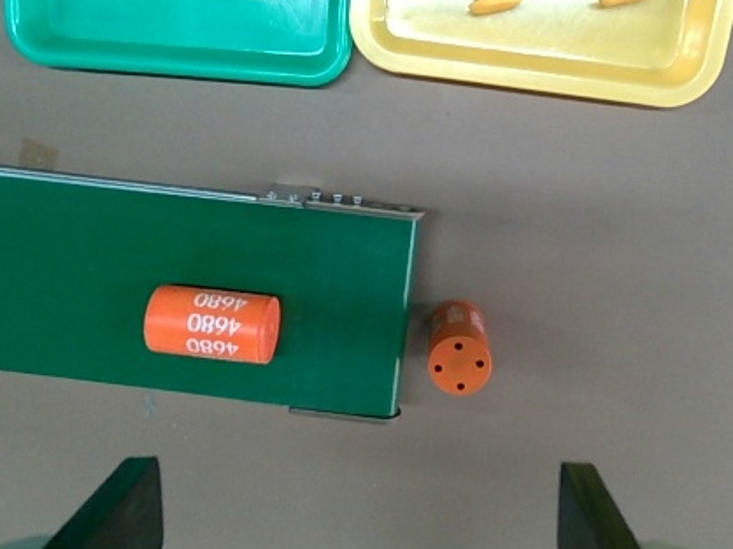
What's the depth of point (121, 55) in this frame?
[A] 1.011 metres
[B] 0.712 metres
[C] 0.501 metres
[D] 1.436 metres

[C] 0.501 metres

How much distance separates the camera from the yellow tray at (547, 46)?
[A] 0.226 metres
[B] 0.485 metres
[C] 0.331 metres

[B] 0.485 metres

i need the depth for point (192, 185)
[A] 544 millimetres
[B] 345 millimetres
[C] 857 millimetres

[A] 544 millimetres

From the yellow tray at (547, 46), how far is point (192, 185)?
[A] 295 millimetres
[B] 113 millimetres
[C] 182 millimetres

[A] 295 millimetres

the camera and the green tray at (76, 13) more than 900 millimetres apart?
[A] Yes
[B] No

[B] No

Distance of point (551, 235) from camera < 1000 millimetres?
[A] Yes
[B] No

[A] Yes

